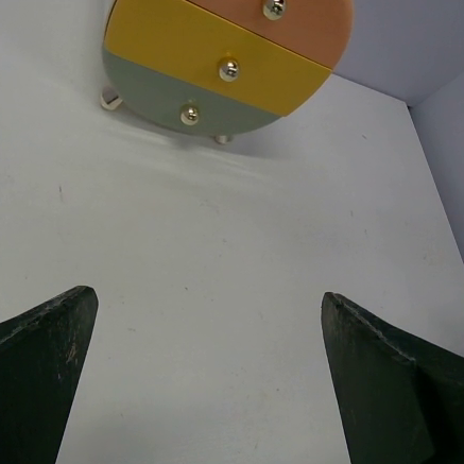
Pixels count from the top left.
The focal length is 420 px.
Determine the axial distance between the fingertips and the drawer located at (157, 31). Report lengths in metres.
Close to 0.294 m.
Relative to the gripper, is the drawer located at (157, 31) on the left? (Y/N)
Y
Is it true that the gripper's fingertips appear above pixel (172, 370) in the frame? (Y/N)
Y.
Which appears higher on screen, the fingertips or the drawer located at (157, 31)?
In the image, the drawer located at (157, 31) appears higher than the fingertips.
